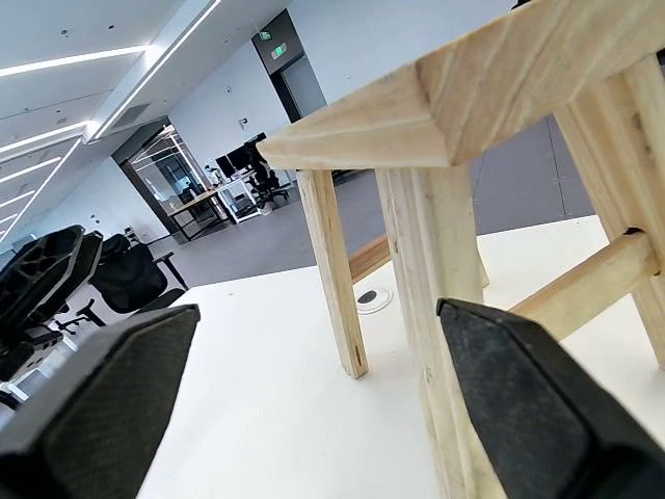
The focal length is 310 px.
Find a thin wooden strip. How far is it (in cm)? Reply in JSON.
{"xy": [574, 298], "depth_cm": 15.5}
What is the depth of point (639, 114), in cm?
15.3
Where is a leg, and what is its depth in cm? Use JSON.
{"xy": [317, 189], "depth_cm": 25.6}
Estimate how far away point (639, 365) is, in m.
0.222
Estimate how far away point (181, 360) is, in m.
0.089
